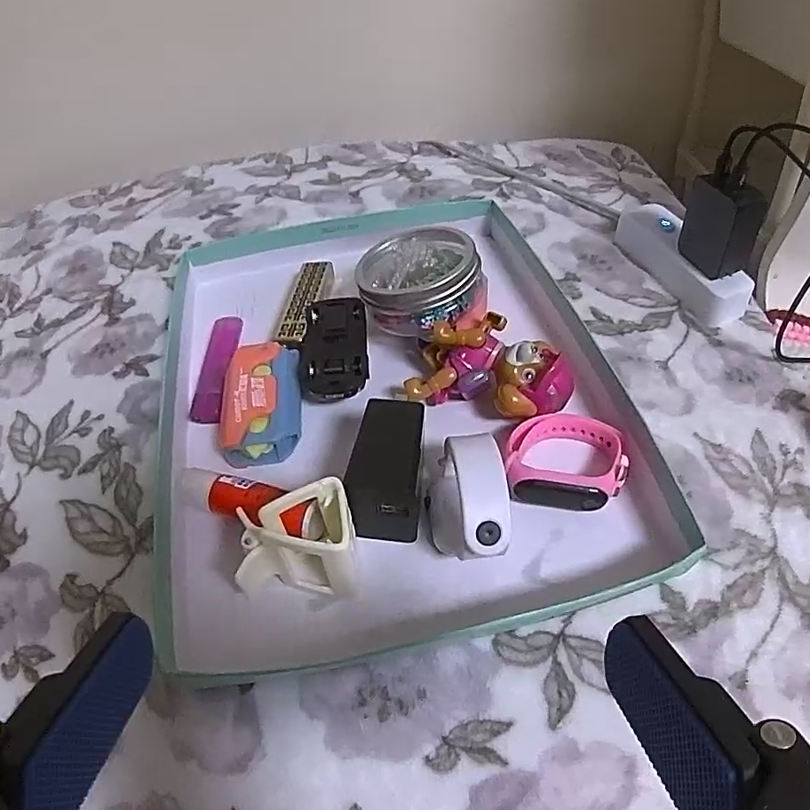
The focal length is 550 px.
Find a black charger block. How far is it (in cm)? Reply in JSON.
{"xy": [381, 477], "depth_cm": 21.7}
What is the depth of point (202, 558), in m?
0.24
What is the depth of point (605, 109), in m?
0.48
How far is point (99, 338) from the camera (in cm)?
35.1
